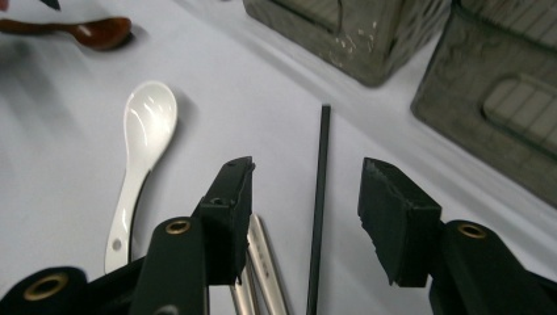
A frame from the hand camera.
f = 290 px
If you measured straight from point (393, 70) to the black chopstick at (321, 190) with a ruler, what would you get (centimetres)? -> roughly 10.2 cm
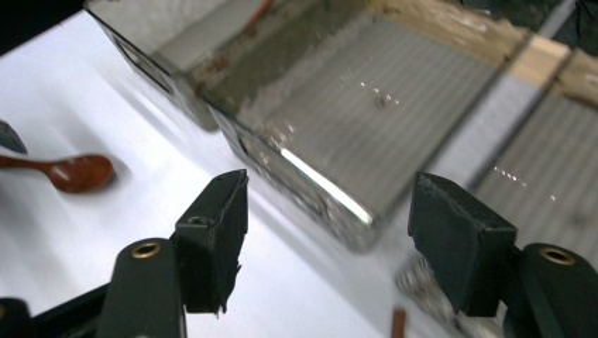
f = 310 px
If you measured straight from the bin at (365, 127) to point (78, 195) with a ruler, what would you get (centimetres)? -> roughly 27.0 cm
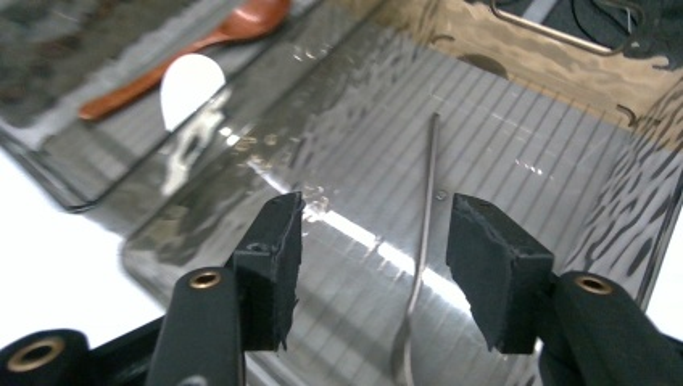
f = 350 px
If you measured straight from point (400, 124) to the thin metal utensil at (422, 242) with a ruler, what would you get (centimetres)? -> roughly 8.3 cm
